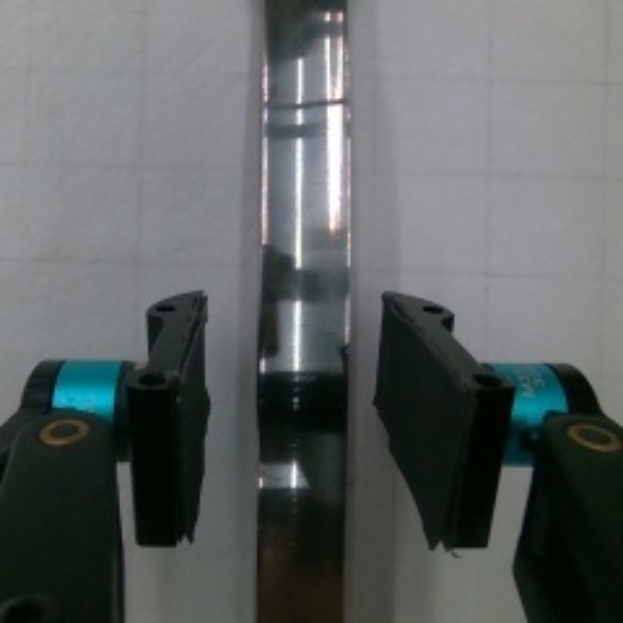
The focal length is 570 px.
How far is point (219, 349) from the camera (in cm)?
11.6
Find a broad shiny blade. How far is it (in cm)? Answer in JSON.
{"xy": [305, 110], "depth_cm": 9.5}
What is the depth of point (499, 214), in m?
0.12
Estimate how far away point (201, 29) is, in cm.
11.6
